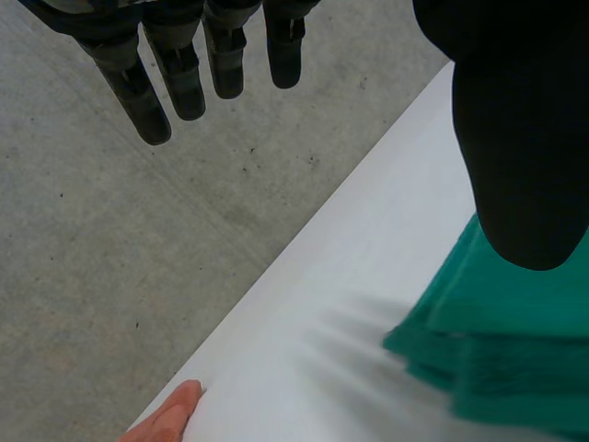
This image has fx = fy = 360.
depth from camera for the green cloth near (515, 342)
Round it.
It's 19 centimeters away.
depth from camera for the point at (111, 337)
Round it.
It's 55 centimeters away.
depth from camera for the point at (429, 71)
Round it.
It's 82 centimeters away.
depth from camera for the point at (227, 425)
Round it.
It's 33 centimeters away.
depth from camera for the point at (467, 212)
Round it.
It's 31 centimeters away.
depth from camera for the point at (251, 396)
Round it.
It's 34 centimeters away.
